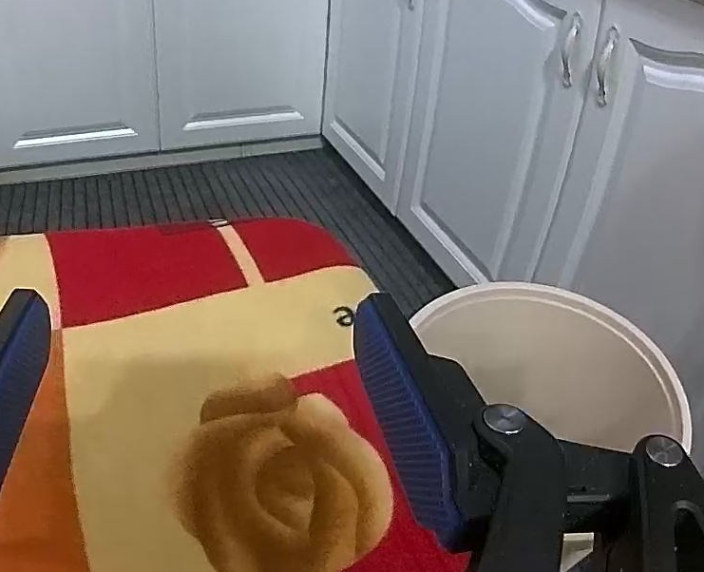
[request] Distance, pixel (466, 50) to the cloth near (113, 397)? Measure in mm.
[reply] 885 mm
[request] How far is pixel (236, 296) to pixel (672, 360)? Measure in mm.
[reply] 612 mm
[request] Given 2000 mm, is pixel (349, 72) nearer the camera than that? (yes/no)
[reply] yes
